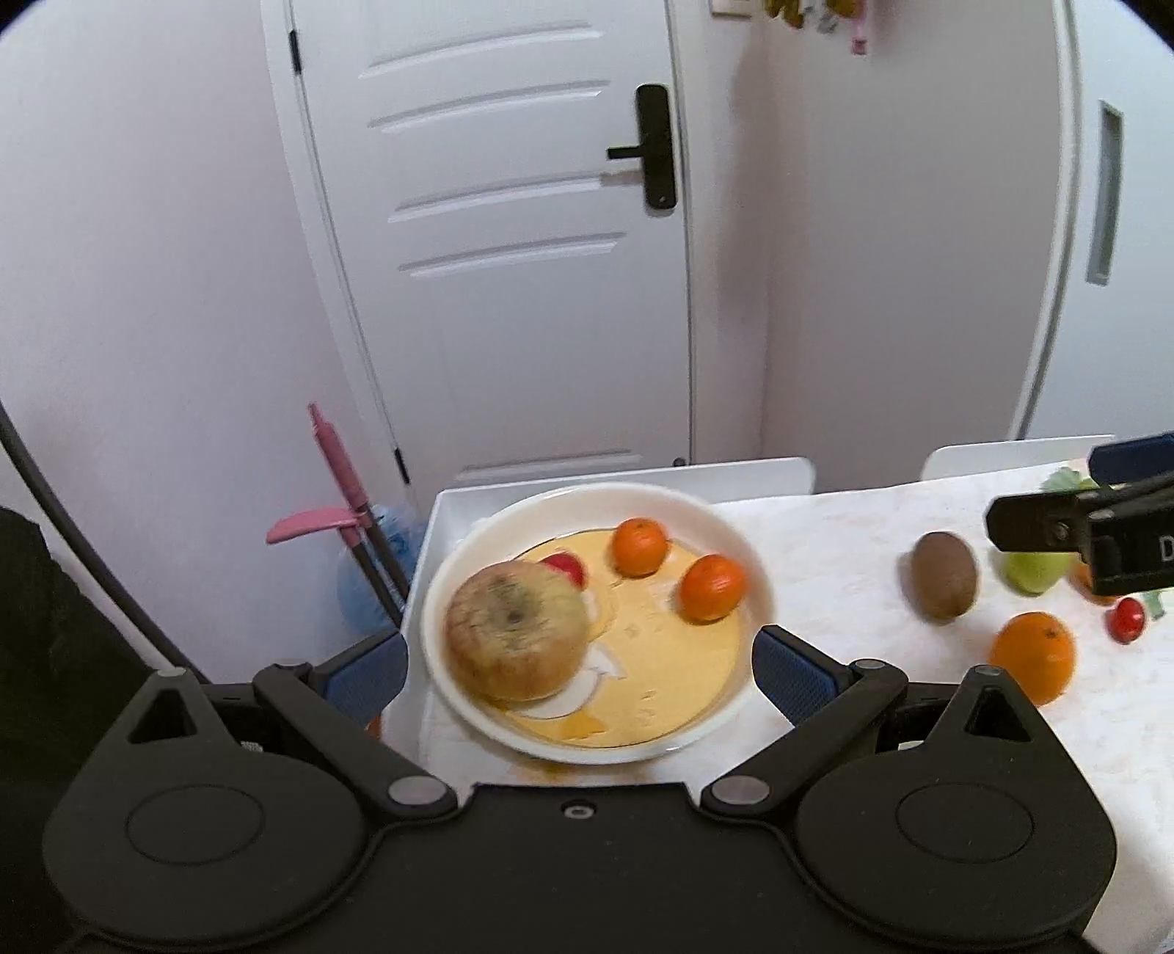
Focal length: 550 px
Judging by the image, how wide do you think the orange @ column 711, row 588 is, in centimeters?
4.2
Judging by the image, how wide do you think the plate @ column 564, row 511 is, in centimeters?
19.3
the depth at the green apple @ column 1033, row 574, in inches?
10.8
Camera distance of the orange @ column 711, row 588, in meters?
0.296
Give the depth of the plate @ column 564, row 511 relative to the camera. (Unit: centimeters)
37.2
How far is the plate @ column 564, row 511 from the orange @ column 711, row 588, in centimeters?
12.0
